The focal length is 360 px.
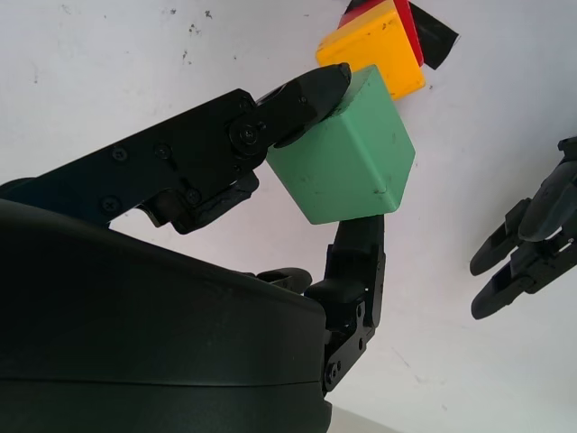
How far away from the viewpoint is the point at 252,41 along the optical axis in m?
0.300

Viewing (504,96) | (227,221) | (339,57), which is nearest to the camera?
(339,57)

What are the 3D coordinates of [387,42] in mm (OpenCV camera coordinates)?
(52, -99, 200)

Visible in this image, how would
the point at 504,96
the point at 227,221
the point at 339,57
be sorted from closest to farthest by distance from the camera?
the point at 339,57 → the point at 504,96 → the point at 227,221

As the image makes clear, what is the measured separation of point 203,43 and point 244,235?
22.8 centimetres

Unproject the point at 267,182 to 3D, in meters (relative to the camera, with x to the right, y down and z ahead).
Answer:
(-0.032, -0.038, 0.394)

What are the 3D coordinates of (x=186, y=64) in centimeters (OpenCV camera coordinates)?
(-10.0, -13.9, 32.1)

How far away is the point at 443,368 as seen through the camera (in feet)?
1.865

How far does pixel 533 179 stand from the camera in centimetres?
33.8

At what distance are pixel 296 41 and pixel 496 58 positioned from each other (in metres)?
0.161

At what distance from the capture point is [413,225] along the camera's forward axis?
399 mm

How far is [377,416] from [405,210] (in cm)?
53.1

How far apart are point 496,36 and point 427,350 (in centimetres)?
44.3

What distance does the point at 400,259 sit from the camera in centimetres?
43.5

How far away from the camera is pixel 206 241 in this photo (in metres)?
0.469

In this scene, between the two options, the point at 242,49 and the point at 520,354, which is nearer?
the point at 242,49

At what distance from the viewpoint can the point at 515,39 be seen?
10.55 inches

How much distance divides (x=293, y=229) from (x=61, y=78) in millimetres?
289

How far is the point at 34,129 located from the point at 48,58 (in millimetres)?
94

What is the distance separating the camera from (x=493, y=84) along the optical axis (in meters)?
0.291

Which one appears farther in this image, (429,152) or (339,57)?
(429,152)

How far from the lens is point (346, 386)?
2.167 feet

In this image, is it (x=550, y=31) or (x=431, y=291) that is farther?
(x=431, y=291)
